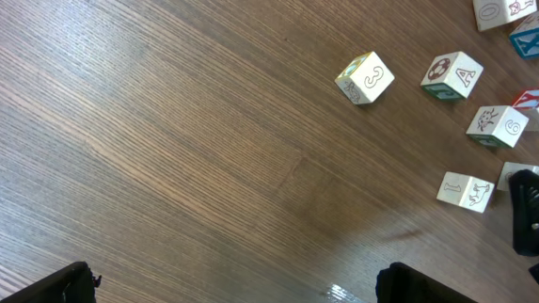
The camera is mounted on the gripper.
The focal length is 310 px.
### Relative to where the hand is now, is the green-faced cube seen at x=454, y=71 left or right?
Right

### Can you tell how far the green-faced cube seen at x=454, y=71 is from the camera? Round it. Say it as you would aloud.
Twenty-seven centimetres

